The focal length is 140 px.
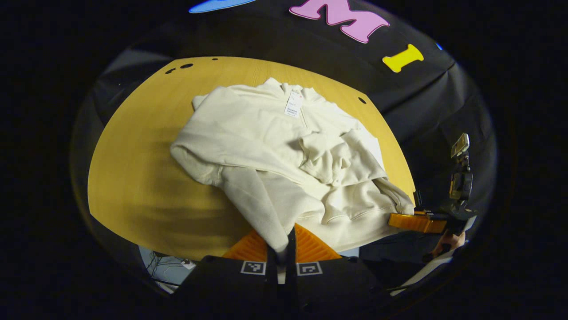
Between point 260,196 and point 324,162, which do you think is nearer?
point 260,196

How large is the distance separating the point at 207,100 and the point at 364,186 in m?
0.370

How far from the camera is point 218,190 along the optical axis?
20.8cm

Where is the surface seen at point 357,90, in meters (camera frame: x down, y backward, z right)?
(-0.456, -0.613, 0.407)

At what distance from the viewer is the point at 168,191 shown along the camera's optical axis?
0.578ft

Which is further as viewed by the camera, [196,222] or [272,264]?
[196,222]

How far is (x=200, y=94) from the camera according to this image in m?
0.287

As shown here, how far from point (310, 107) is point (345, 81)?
0.431 m

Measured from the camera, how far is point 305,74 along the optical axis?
495 millimetres

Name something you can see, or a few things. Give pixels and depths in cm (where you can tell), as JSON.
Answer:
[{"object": "garment", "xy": [284, 155], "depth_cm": 25.5}, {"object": "tag", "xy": [292, 105], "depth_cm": 34.7}, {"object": "worktop", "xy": [142, 169]}]

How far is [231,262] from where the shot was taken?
0.200 ft

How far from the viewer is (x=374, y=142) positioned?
1.265ft

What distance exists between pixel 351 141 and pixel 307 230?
28.3 cm

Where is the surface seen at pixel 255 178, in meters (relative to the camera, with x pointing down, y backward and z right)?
(0.020, -0.166, -0.034)

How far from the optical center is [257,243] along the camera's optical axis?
95mm

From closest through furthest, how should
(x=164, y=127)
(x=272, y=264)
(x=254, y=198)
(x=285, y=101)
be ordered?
(x=272, y=264), (x=254, y=198), (x=164, y=127), (x=285, y=101)

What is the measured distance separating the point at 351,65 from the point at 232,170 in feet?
2.322

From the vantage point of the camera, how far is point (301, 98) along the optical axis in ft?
1.224
